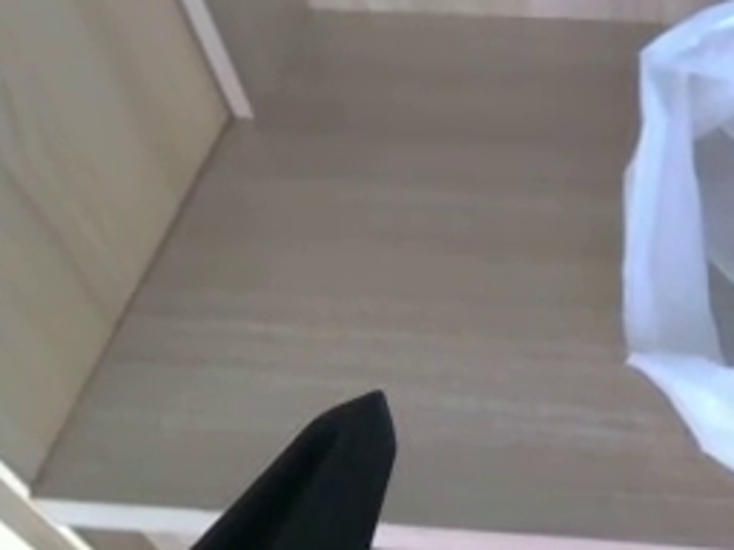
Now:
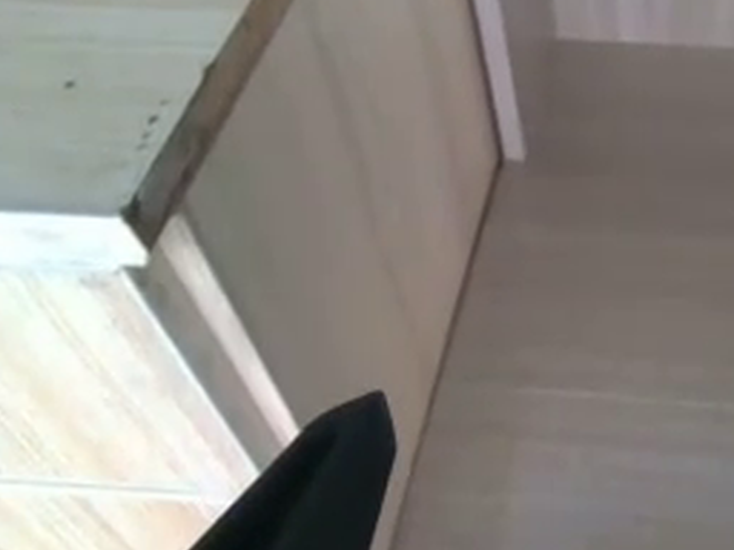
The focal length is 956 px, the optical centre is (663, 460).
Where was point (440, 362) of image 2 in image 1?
[128, 297]
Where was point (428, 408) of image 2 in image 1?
[110, 338]
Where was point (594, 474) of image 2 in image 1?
[250, 395]
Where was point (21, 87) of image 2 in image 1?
out of view
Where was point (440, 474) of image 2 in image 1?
[107, 396]
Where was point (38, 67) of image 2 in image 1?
out of view
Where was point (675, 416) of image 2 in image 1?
[338, 344]
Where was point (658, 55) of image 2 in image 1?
[407, 23]
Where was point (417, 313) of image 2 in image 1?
[80, 246]
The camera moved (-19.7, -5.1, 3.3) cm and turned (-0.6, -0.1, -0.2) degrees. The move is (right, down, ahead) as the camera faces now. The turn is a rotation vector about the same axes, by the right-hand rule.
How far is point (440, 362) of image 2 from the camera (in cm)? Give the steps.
Match in image 1: (128, 297)
Lens distortion: small
With the camera's turn undone = (128, 297) rotated by (0.6, 0.1, 0.2) degrees = (130, 285)
Disparity in x = 130 - 440 = -310 px
Pixels from centre = 130 - 663 = -533 px
Depth = (focal length × move right - pixels from centre × move ahead) / disparity = (956 × (-19.7) - (-533) × 3.3) / (-310) = (-18833.2 - (-1758.9)) / (-310) = -17074.3 / (-310) = 55.1 cm
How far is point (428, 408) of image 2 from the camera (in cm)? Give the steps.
Match in image 1: (110, 338)
Lens distortion: small
With the camera's turn undone = (110, 338) rotated by (0.6, 0.1, 0.2) degrees = (112, 326)
Disparity in x = 112 - 428 = -316 px
Pixels from centre = 112 - 663 = -551 px
Depth = (focal length × move right - pixels from centre × move ahead) / disparity = (956 × (-19.7) - (-551) × 3.3) / (-316) = (-18833.2 - (-1818.3)) / (-316) = -17014.9 / (-316) = 53.8 cm
